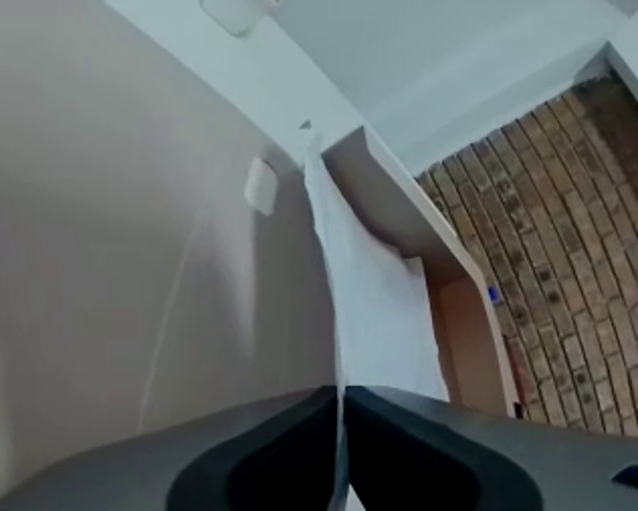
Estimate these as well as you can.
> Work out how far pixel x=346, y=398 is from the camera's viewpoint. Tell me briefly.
Somewhere near 9.7 cm.
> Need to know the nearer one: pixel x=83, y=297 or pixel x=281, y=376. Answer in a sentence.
Pixel x=83, y=297 is the nearer one.
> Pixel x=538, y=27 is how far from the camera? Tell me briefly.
About 58.4 cm from the camera.
